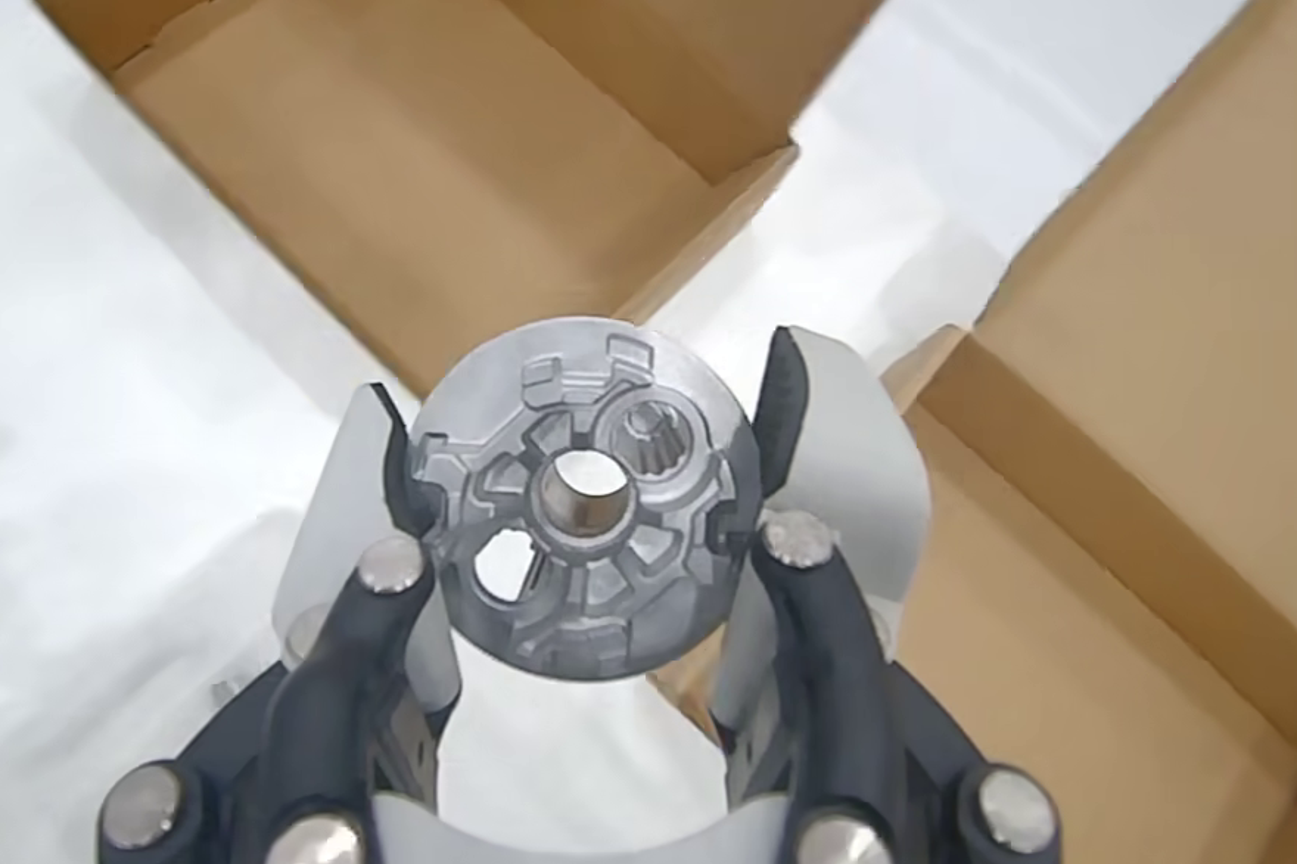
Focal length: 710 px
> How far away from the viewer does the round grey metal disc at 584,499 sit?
Seen from the camera, the round grey metal disc at 584,499 lies at a depth of 102 mm.
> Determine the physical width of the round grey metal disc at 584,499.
The estimated width of the round grey metal disc at 584,499 is 49 mm.
